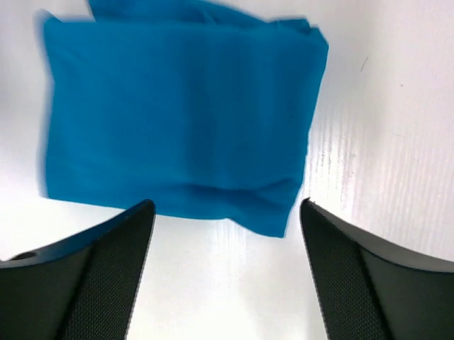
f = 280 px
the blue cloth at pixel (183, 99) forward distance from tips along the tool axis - 0.096m
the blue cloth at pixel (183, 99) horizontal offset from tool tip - 0.032m left
